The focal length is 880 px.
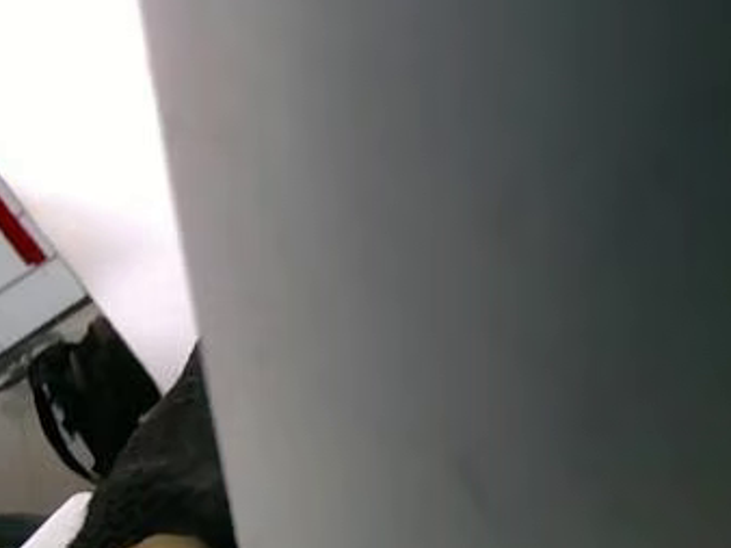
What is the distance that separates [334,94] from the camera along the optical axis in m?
0.069

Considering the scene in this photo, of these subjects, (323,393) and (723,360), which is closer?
(723,360)

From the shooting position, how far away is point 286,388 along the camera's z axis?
8.2 cm

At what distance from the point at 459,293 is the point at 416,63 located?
0.070 ft

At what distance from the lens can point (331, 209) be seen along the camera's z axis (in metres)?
0.071

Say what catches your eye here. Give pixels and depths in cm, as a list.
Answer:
- leg (595, 235): 5.4 cm

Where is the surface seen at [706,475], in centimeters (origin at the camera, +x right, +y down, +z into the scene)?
(2.5, 1.4, 6.2)

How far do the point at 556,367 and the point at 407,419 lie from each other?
1.5 centimetres

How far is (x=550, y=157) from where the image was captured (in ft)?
0.174

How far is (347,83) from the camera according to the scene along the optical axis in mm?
65

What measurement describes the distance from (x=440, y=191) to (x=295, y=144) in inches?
0.52

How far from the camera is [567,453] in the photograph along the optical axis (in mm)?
64

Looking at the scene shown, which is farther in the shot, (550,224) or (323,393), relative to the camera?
(323,393)

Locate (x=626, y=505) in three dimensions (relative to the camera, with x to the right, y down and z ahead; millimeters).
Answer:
(19, 17, 65)

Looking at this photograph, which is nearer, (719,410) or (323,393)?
(719,410)

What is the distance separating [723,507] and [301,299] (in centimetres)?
3.8

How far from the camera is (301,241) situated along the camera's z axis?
0.074 meters

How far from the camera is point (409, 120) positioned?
0.209ft
